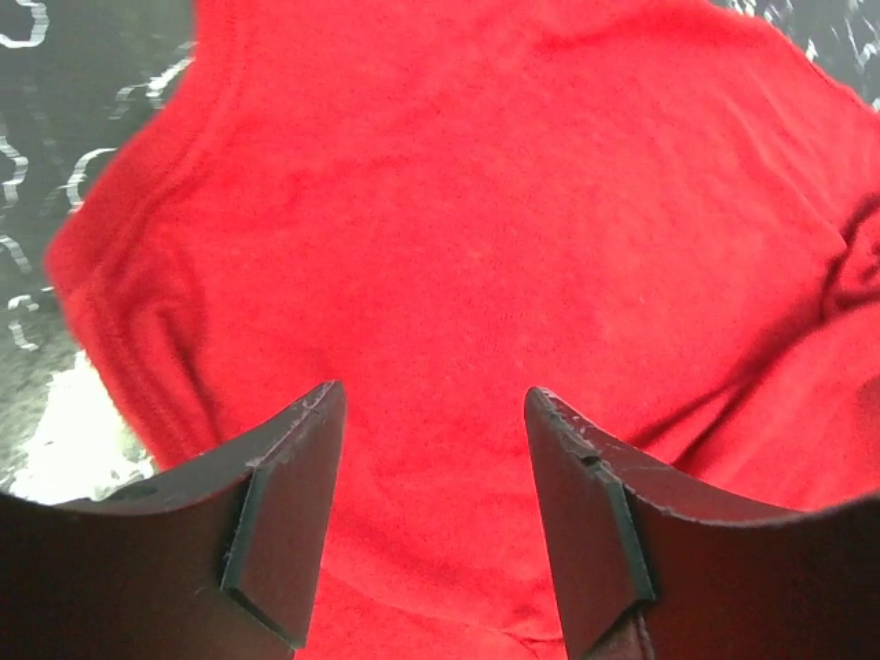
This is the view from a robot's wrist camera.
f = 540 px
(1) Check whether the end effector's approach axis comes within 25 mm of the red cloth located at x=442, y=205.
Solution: No.
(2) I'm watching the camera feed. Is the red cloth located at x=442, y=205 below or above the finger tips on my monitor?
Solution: Above.
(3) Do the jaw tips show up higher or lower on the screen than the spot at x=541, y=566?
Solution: Higher.
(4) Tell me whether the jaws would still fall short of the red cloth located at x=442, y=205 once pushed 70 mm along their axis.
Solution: Yes.
